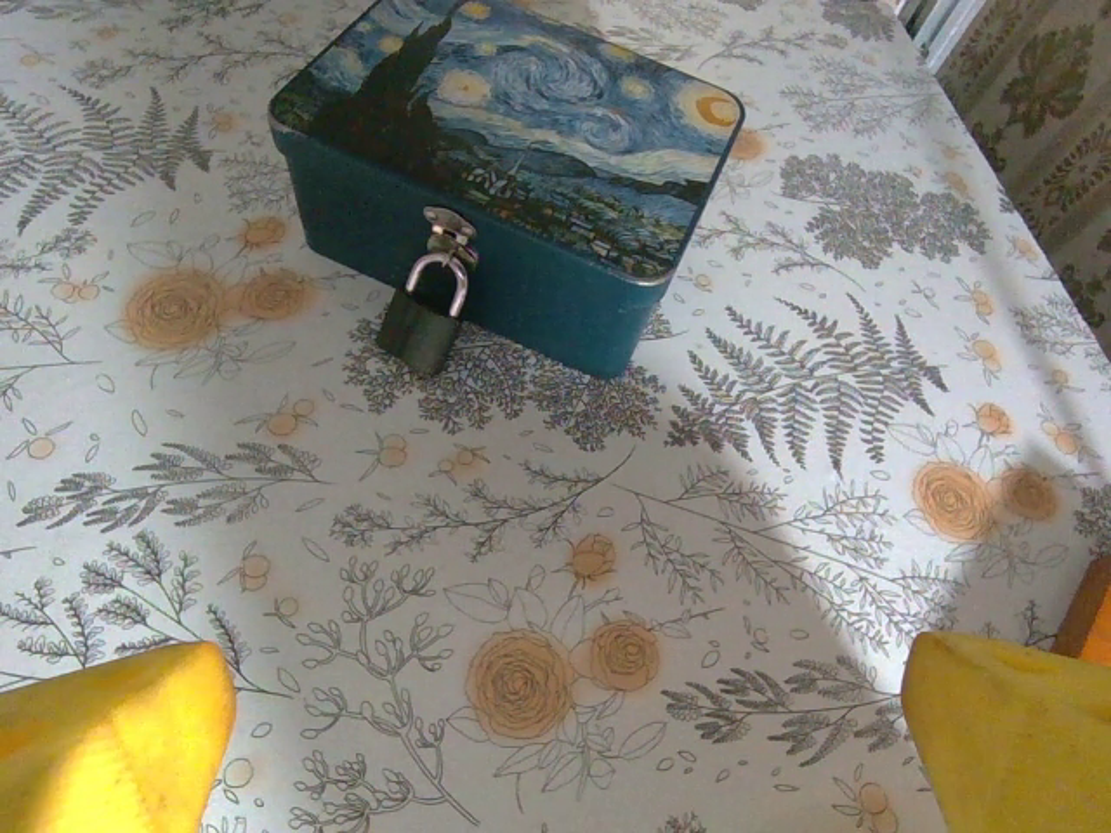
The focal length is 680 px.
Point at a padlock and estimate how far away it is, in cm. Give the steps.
Position in the image: (419, 334)
Edge pixels: (404, 364), (450, 253)
Apparent span = √((450 - 404)² + (364 - 253)²) = 120 px
True span ≈ 5.2 cm
Depth = focal length · true span / apparent span = 680 · 5.2 / 120 = 29.5 cm
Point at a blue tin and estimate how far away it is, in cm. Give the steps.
Position in the image: (577, 148)
Edge pixels: (301, 73), (684, 245)
Apparent span = √((684 - 301)² + (245 - 73)²) = 420 px
True span ≈ 17.2 cm
Depth = focal length · true span / apparent span = 680 · 17.2 / 420 = 27.8 cm
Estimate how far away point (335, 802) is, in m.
0.223
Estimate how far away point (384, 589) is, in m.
0.257
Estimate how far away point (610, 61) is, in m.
0.309
